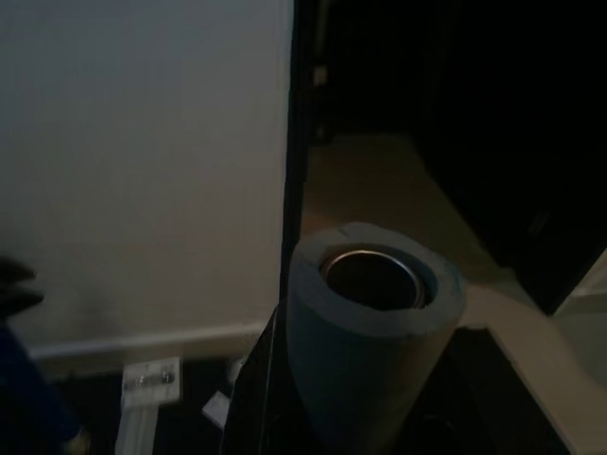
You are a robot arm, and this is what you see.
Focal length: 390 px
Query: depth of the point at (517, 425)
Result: The camera is 0.795 metres from the point at (517, 425).
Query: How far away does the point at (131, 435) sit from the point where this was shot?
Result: Close to 0.718 metres.
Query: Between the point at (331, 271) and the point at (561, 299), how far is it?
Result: My estimate is 1.157 metres.
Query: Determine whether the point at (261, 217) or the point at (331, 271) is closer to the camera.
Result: The closer one is the point at (331, 271).
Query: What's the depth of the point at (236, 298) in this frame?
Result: 0.763 metres, roughly.
